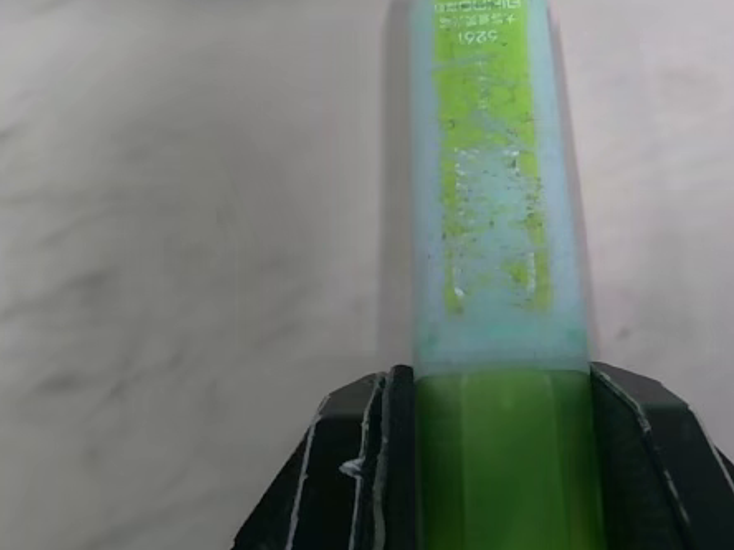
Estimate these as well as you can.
* **point (665, 431) distance to camera:** 7 centimeters
* **point (627, 177) camera range:** 11 centimeters
* **point (696, 384) depth:** 9 centimeters
* **nearer of point (668, 415) and point (630, 33):** Point (668, 415)
* **lens-to-point (152, 403) distance:** 11 centimeters
